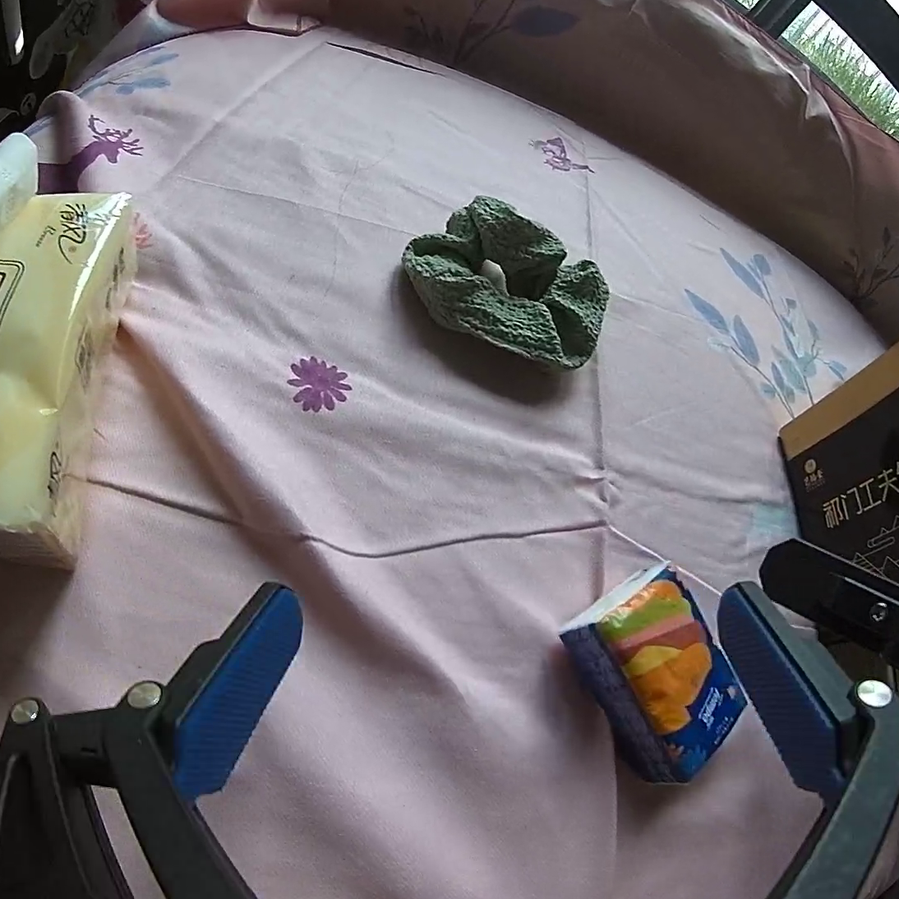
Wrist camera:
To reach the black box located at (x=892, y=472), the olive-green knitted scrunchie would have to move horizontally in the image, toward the right.
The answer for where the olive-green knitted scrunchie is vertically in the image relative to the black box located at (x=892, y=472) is up.
